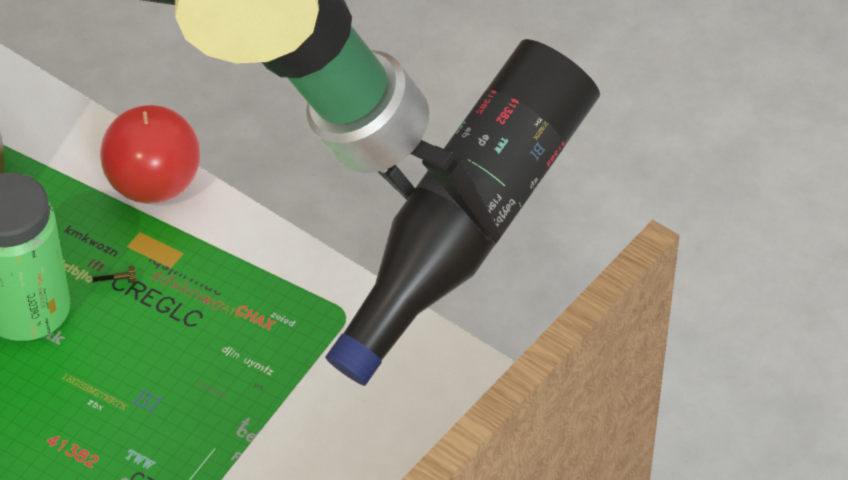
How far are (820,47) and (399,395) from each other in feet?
3.968

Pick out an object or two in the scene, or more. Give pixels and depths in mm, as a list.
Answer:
- bottle (503, 179): 1447 mm

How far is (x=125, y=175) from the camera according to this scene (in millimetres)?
1688

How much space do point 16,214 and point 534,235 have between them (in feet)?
3.338

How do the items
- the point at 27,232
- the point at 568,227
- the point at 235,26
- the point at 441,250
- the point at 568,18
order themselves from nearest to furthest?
the point at 235,26
the point at 441,250
the point at 27,232
the point at 568,227
the point at 568,18

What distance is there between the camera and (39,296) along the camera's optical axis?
161.4 centimetres

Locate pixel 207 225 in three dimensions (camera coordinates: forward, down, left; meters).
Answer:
(1.717, -0.010, 0.154)

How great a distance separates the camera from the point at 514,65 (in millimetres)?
1470

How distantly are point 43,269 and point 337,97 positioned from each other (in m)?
0.355

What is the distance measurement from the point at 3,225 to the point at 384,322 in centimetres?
28.7

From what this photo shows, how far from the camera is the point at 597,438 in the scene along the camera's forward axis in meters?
1.509

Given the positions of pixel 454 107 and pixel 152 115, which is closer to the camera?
pixel 152 115

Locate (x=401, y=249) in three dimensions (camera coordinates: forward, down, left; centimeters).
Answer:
(144.2, 0.6, 1.3)

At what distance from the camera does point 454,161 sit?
1364 mm

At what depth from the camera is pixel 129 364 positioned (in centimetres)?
163.7

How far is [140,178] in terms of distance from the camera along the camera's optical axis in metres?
1.686

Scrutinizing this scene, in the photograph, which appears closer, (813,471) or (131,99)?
(813,471)

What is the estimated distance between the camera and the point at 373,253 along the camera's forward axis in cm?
250.0
